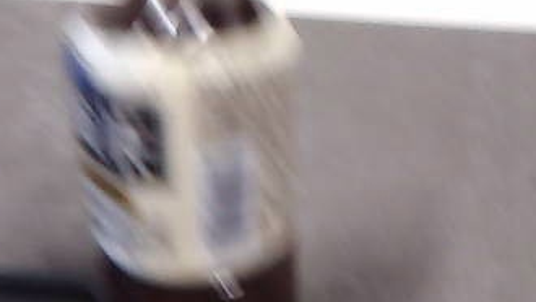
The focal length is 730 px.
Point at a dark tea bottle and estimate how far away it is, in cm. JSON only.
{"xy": [181, 69], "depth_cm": 18.2}
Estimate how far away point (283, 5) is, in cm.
71.0
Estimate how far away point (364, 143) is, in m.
0.495
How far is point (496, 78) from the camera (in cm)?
59.7
